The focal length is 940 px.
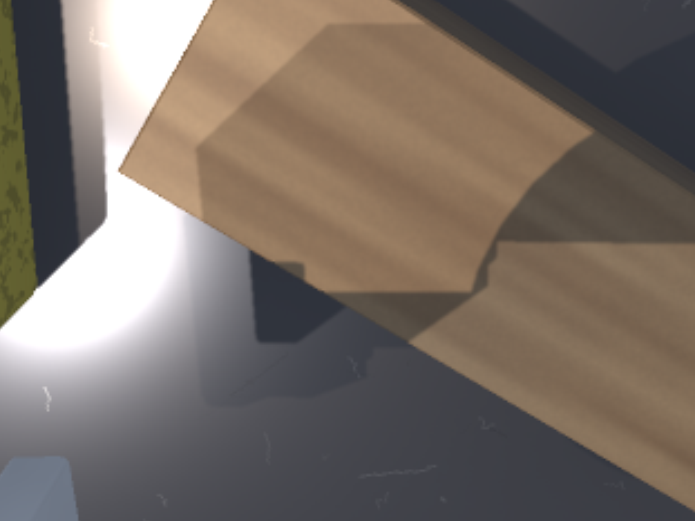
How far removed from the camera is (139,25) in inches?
4.93

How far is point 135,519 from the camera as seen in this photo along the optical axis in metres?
0.157

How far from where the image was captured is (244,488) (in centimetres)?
15.3

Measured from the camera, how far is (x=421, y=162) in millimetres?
108

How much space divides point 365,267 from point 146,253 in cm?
3.9

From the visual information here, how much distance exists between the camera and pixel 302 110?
107 millimetres

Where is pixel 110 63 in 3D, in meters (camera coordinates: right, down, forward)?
(-0.032, -0.026, 0.128)

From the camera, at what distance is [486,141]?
106 millimetres

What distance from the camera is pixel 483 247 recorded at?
0.365 ft

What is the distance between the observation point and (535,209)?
10.9 centimetres

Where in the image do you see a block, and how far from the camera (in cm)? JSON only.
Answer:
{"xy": [524, 235], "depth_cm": 11.0}

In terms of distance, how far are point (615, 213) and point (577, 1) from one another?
3.0 cm

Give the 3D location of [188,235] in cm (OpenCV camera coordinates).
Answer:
(-2.3, -0.4, 13.6)
